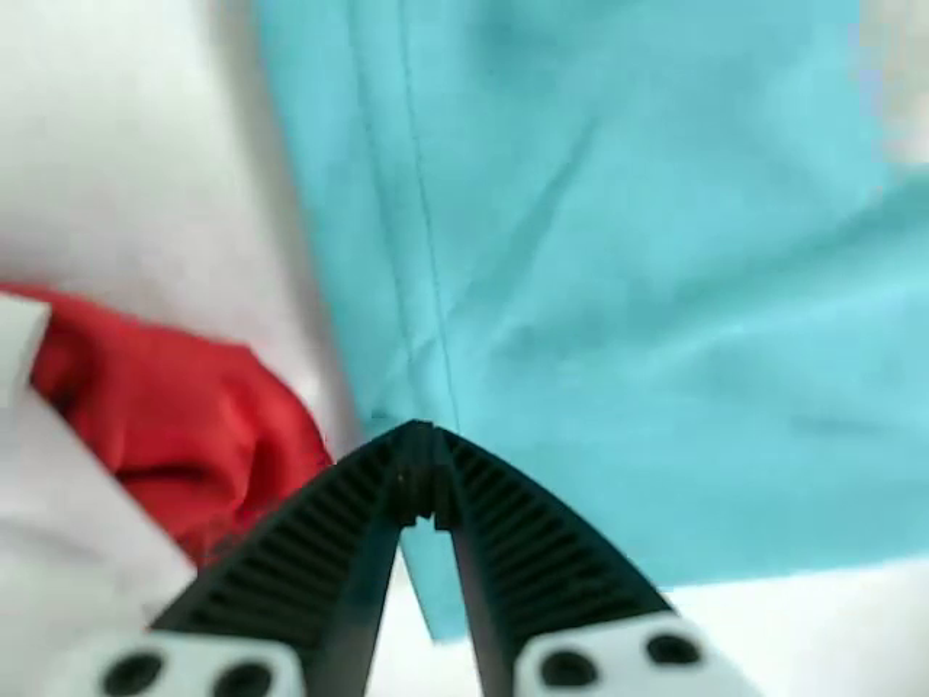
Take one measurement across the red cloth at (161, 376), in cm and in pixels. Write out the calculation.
True size ≈ 3.1 cm
Endpoints: (87, 445), (204, 338)
Apparent size = sqrt((204 - 87)^2 + (445 - 338)^2) = 159 px
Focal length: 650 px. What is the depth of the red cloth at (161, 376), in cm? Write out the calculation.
Depth = focal length * true size / apparent size = 650 * 3.1 / 159 = 12.7 cm
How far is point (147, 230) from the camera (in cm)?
12.2
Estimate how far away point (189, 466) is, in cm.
13.1
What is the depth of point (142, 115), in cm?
11.2
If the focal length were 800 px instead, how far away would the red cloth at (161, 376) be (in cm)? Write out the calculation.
Depth = focal length * true size / apparent size = 800 * 3.1 / 159 = 15.6 cm
